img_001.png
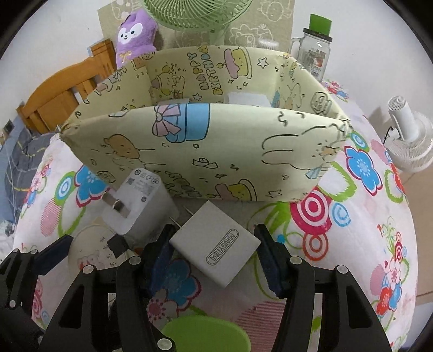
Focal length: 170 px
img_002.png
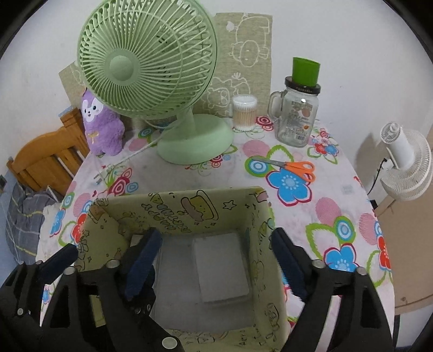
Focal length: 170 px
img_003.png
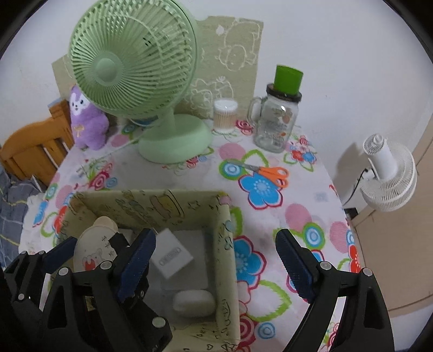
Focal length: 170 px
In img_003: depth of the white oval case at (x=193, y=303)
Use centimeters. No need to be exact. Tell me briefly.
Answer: Somewhere near 14 centimetres.
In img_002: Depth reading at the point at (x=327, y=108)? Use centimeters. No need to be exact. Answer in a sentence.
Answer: It's 38 centimetres away.
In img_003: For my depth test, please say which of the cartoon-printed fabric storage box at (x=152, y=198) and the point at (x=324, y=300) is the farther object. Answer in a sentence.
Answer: The cartoon-printed fabric storage box at (x=152, y=198) is the more distant one.
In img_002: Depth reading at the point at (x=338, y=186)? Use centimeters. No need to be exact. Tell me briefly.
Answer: Somewhere near 25 centimetres.
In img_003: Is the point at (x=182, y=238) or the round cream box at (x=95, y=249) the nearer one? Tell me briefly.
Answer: the round cream box at (x=95, y=249)
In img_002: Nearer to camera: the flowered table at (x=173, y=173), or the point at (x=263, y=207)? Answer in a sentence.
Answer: I'd say the point at (x=263, y=207).
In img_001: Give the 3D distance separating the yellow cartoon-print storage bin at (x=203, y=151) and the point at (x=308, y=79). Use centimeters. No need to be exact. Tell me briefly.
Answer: roughly 11 centimetres
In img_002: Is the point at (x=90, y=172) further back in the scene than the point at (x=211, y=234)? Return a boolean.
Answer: true
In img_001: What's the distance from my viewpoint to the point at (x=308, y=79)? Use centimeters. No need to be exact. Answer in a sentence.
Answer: That's 10 centimetres.
